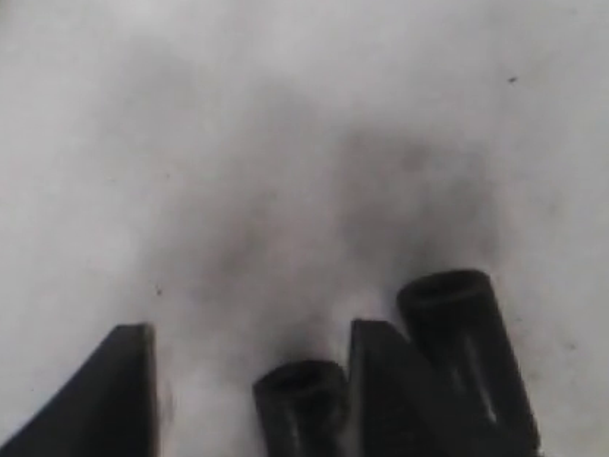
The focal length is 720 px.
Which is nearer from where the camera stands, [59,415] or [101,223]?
[59,415]

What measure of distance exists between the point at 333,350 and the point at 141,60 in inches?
2.82

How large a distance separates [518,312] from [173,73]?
3.48 inches

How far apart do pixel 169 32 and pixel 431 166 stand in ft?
0.20

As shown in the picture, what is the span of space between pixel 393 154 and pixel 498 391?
5.0cm

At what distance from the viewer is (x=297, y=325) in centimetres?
15.3

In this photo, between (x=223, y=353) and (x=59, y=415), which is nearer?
(x=59, y=415)

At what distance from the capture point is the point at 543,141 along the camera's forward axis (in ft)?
0.51

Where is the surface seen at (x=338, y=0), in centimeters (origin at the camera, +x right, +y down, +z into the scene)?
(0.7, -4.6, 14.4)

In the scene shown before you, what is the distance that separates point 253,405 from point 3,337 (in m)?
0.05

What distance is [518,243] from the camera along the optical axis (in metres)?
0.16

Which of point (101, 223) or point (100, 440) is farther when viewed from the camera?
point (101, 223)

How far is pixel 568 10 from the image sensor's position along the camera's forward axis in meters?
0.15

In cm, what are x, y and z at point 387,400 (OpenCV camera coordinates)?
(1.0, 2.2, 9.6)

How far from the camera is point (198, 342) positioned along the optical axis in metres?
0.15

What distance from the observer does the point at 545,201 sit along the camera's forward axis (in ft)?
0.52

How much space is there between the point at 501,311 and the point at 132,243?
0.259 feet

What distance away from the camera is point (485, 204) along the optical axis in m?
0.16

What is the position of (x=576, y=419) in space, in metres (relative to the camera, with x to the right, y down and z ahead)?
(0.058, 0.041, 0.167)

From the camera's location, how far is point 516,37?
5.98 inches

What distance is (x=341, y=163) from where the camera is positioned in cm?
15.0
